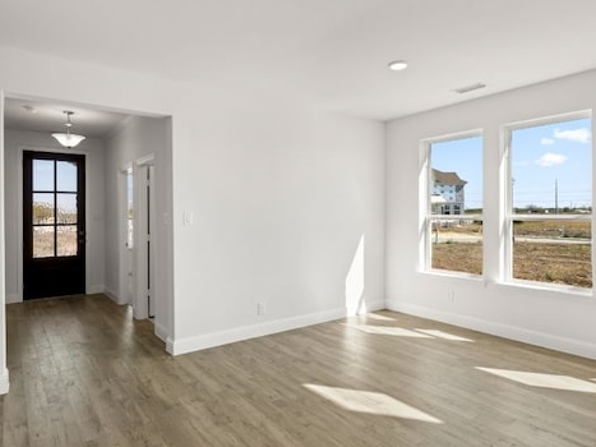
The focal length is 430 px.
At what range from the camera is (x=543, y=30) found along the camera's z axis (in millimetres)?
2986

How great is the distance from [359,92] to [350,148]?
3.75 feet

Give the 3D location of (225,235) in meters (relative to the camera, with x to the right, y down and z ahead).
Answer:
(-0.75, 0.12, 4.46)

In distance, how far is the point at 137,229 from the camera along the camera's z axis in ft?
18.3

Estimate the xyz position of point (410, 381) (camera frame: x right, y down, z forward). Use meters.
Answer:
(0.89, 1.25, 3.45)

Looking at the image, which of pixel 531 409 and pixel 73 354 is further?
pixel 73 354

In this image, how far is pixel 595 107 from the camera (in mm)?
3875

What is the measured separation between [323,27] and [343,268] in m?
3.23

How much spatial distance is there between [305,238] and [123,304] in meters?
3.03

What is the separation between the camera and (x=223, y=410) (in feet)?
9.77

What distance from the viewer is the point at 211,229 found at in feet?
14.3

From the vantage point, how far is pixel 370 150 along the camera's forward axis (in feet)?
19.0

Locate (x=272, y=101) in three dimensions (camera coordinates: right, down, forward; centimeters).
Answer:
(-29, -136, 478)

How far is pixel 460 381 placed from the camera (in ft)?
11.3

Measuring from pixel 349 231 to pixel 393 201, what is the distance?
815 mm

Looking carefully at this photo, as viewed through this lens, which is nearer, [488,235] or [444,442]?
[444,442]

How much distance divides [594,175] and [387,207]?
250 centimetres

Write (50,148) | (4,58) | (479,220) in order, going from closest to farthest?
(4,58)
(479,220)
(50,148)

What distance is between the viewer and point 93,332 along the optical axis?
4853mm

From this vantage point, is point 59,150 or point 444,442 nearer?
point 444,442

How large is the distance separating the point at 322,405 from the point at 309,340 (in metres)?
1.51

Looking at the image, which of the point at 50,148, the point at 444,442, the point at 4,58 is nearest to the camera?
the point at 444,442

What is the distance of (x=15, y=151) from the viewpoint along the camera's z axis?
6.36 metres
